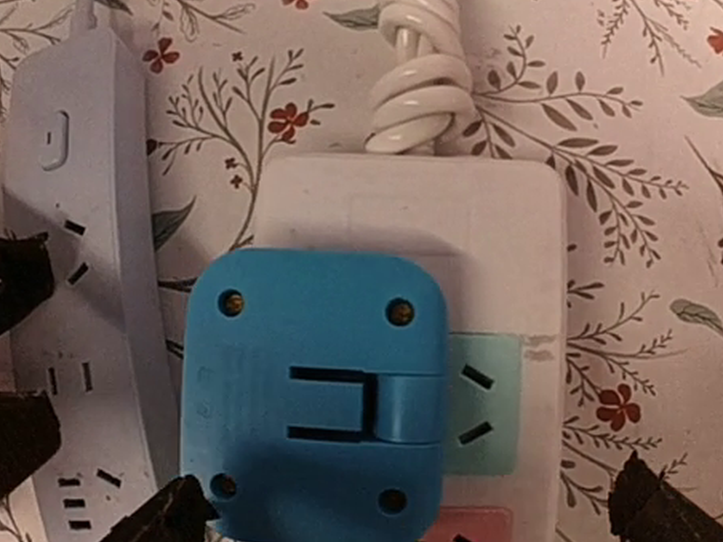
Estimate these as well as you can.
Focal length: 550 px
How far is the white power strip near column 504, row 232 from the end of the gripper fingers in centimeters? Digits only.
6.7

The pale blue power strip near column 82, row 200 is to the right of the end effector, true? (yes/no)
No

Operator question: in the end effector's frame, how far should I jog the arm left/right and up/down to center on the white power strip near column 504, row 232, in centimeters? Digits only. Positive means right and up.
2.3, 3.1

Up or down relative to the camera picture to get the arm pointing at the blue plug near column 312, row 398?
up

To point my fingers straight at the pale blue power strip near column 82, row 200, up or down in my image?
up

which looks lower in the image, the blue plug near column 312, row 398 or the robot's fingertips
The robot's fingertips

